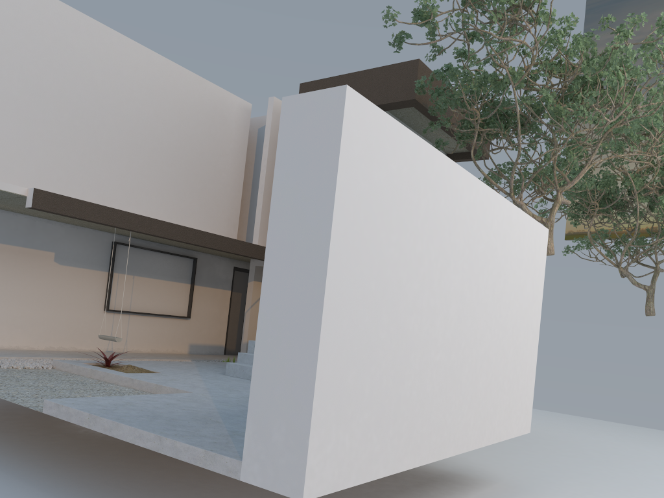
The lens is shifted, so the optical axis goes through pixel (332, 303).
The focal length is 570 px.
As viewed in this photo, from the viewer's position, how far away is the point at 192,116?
11854mm

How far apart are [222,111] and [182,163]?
66.0 inches

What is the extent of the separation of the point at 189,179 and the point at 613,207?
33.9 feet

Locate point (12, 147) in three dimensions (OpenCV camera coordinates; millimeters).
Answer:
(-5040, -2456, 9035)

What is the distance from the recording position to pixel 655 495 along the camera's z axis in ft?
22.7

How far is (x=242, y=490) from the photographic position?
17.6 ft

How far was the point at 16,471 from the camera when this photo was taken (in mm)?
5214

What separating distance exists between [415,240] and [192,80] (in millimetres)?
9444

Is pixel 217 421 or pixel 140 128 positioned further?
pixel 140 128

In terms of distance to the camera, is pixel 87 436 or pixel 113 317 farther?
pixel 113 317

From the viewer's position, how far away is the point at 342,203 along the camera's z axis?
3296 millimetres

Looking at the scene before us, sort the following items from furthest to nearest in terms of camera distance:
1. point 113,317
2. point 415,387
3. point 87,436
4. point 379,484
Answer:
point 113,317, point 87,436, point 379,484, point 415,387

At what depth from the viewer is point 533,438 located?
33.6ft

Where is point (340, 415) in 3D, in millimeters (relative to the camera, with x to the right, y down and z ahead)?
(48, 673, 3413)

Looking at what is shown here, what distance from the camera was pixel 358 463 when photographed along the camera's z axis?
3.62m

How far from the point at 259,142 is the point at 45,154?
18.1 feet

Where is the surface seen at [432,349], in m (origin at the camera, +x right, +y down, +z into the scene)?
(0.77, 0.36, 4.38)

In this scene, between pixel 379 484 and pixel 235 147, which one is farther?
pixel 235 147

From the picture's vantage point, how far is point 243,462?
3450 millimetres

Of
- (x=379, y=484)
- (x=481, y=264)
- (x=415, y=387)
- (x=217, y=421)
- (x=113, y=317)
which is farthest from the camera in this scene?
(x=113, y=317)

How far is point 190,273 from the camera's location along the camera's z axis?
1205cm

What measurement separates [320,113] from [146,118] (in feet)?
28.6

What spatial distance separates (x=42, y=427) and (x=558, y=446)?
7.86 meters
